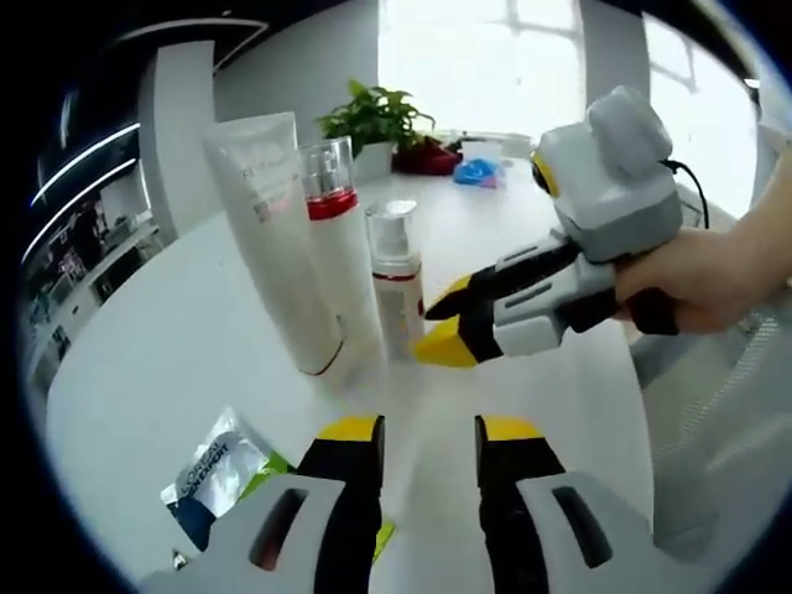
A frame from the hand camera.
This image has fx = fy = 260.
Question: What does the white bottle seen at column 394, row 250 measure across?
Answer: 28 millimeters

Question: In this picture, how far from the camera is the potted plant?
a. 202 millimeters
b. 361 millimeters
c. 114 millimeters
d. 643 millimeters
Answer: d. 643 millimeters

